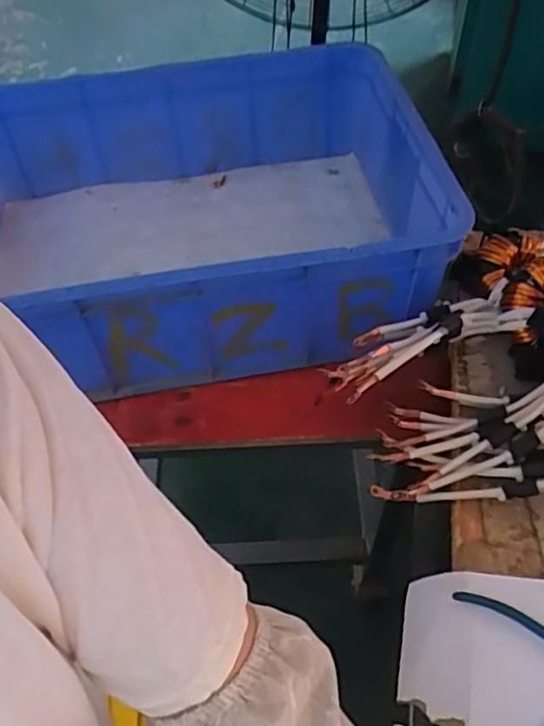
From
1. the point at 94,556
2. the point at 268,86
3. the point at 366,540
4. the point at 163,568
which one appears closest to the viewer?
the point at 94,556

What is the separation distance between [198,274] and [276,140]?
1.431 feet

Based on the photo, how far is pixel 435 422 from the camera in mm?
678

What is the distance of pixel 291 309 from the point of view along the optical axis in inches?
27.85

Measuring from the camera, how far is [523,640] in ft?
1.735

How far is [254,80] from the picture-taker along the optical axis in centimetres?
85.2

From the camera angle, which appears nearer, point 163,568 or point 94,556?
point 94,556

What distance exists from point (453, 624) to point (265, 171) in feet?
2.295

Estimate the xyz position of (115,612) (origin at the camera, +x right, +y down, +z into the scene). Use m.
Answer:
(-0.064, 0.101, 0.263)

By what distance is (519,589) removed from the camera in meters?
0.549

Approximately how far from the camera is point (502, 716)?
1.645ft

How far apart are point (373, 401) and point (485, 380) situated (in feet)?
0.428

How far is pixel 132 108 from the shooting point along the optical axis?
2.904 ft

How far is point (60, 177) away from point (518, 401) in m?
0.720

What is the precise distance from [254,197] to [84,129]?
0.268 meters

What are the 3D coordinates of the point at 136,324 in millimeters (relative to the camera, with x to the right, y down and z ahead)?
(-148, -44, 678)

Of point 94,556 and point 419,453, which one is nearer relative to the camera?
point 94,556

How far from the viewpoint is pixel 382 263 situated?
2.103ft

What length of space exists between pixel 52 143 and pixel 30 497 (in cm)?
82.0

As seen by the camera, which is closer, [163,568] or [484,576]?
[163,568]

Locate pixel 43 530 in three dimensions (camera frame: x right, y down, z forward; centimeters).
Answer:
(-8.1, 5.8, 22.7)

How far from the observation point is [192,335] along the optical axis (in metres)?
0.718

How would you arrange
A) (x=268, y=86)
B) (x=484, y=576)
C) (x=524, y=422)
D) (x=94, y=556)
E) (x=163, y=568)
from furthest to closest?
(x=268, y=86), (x=524, y=422), (x=484, y=576), (x=163, y=568), (x=94, y=556)
